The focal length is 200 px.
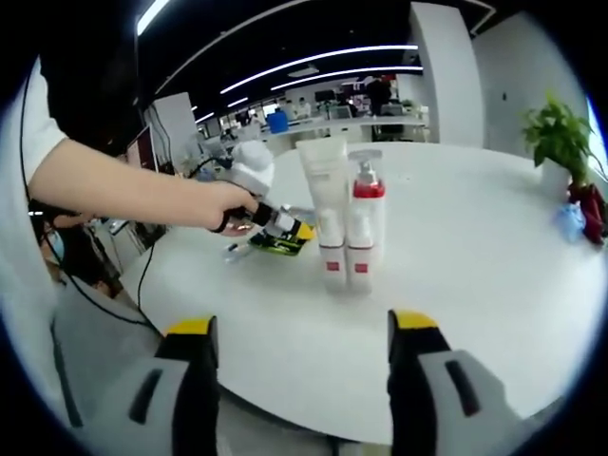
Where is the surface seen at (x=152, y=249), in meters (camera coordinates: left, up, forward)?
(0.471, -0.071, 0.495)

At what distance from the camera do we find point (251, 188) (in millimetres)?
269

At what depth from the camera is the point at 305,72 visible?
4328 mm

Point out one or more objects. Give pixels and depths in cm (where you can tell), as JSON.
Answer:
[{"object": "sachet", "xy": [274, 246], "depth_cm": 36.9}, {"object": "red collar", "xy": [369, 190], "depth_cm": 21.1}, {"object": "potted plant", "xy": [560, 137]}, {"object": "white tube", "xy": [322, 214], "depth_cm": 20.6}, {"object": "table", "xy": [494, 286]}]

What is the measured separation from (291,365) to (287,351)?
0.018m

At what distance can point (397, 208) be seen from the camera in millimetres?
393

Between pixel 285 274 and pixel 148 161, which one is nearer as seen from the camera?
pixel 285 274

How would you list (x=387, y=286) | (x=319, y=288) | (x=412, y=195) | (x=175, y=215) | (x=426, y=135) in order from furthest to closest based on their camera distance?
(x=426, y=135) > (x=412, y=195) > (x=319, y=288) > (x=387, y=286) > (x=175, y=215)

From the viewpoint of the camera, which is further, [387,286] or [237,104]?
[237,104]

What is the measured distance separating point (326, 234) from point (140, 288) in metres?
0.457

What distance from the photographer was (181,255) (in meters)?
0.427

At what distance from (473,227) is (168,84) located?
506.2cm

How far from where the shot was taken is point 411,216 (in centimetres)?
36.0

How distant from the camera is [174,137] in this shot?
347.7 cm

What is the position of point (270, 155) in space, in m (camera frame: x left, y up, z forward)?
(0.047, 0.105, 0.277)

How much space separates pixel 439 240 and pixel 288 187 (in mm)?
467

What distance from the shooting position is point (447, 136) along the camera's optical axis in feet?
5.990

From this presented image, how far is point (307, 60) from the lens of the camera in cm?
358.4
